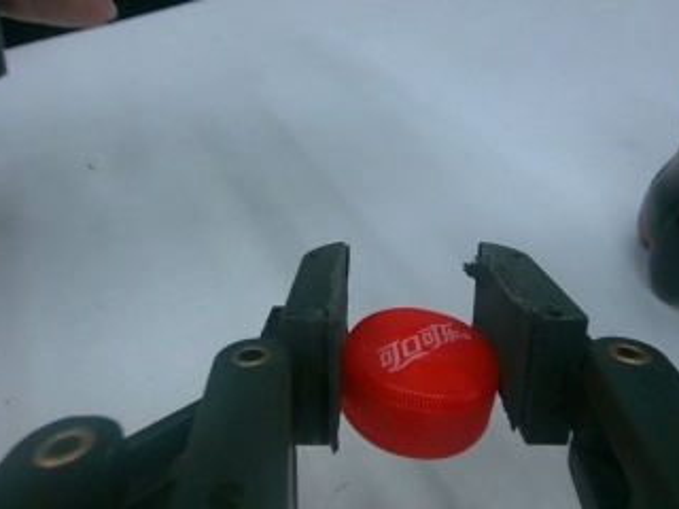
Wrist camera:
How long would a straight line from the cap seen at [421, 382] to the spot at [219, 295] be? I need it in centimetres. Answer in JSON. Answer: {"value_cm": 11.7}
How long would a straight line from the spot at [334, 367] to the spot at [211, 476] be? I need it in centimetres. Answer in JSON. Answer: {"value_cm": 3.2}
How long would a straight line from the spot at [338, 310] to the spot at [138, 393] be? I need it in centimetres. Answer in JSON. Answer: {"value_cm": 10.7}
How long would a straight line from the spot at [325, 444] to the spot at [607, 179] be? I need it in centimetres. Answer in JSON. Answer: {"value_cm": 18.0}
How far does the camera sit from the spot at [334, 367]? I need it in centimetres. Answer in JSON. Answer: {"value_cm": 7.8}
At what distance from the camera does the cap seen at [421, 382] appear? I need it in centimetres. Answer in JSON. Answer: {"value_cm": 7.8}
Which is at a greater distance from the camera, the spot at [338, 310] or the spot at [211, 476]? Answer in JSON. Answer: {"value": "spot at [338, 310]"}
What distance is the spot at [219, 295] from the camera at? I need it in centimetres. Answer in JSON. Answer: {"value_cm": 17.9}
